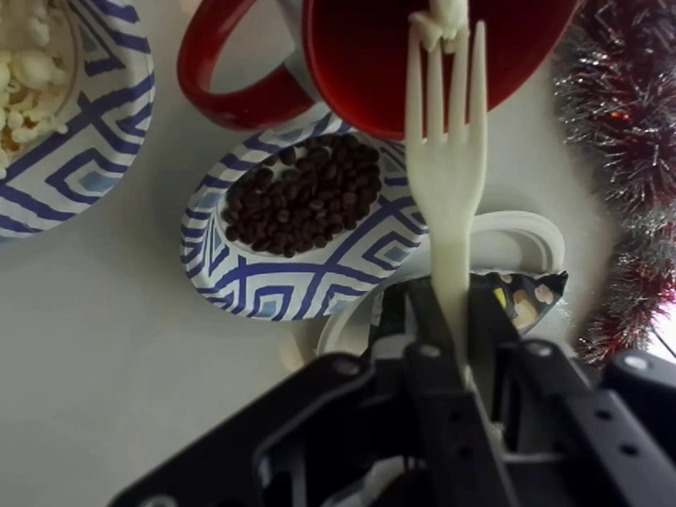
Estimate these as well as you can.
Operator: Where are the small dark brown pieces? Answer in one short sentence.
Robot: They are in the oval dish with the blue and white pattern.
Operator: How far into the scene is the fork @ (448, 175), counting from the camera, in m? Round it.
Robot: Looks like 0.17 m.
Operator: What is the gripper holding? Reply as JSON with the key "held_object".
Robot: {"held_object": "fork"}
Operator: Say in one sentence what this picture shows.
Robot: A black gripper holds a pale fork over a table with a red mug, patterned dishes of popcorn and small dark brown pieces, and a strand of tinsel.
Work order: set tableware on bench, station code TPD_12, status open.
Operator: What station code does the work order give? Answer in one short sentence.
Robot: The station code is TPD_12.
